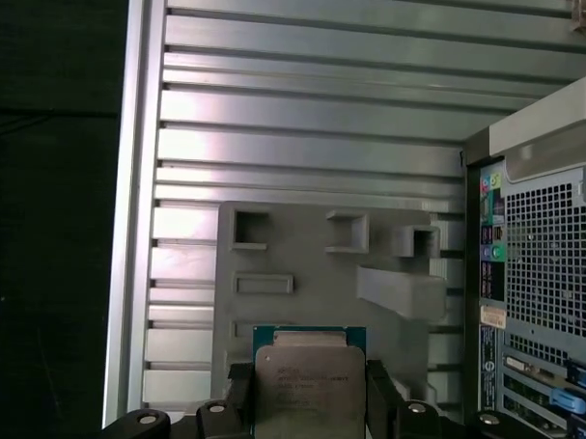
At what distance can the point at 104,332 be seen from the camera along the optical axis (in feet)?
3.81

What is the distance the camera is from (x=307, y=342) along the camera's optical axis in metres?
0.15

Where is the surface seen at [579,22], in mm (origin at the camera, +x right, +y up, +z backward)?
(322, 221, -437)

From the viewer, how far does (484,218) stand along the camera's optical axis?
0.39m

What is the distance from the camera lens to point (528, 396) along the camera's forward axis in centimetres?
33.3

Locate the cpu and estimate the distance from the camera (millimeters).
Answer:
(308, 382), 146 millimeters

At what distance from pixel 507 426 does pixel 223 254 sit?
11.85 inches

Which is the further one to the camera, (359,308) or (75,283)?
(75,283)

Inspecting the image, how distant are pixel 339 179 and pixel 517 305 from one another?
0.657ft

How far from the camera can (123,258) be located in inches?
14.58

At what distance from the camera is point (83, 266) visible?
3.838 feet

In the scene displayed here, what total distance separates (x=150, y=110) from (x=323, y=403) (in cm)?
33.9

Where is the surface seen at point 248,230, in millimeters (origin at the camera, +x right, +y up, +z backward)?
(-44, -11, -380)

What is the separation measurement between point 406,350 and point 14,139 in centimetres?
131.6

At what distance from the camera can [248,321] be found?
0.36m

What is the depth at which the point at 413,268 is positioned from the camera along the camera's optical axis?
397mm

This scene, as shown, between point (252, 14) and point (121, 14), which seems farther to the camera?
point (121, 14)

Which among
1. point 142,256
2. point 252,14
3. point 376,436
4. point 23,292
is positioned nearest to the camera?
point 376,436

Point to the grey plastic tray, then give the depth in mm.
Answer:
(297, 253), 384 mm
